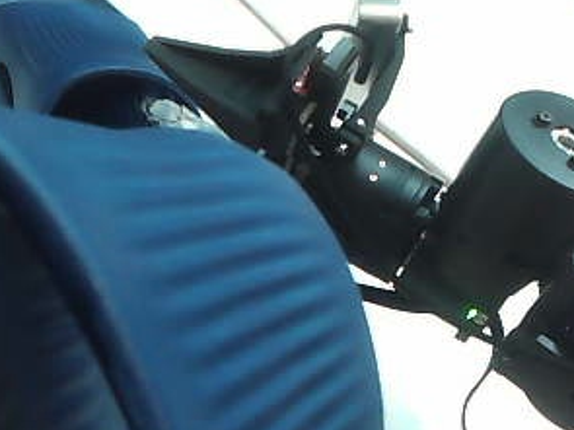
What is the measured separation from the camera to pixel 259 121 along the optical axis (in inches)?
15.19

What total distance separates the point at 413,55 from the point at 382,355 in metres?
0.286

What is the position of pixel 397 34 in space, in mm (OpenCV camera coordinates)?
(56, -92, 447)

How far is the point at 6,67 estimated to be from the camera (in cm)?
49.5

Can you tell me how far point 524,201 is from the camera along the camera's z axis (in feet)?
1.157

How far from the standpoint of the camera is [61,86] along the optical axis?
1.505 feet

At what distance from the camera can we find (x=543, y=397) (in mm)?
383

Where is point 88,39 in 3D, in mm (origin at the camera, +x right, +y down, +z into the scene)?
(-111, -98, 492)

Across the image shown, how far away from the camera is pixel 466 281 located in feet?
1.269

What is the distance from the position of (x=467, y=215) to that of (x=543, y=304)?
50 millimetres

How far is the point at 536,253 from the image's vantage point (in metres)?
0.365

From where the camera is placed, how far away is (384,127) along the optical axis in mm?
658

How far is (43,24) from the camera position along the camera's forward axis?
0.499m

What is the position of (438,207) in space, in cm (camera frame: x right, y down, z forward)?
(6.8, -0.4, 39.8)
